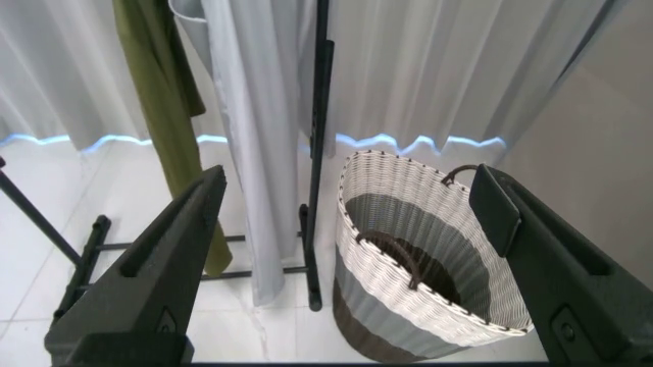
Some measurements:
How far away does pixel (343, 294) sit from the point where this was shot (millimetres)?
Depth: 873 mm.
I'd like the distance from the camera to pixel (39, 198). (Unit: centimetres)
About 122 cm from the camera.
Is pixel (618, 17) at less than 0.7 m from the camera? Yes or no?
no
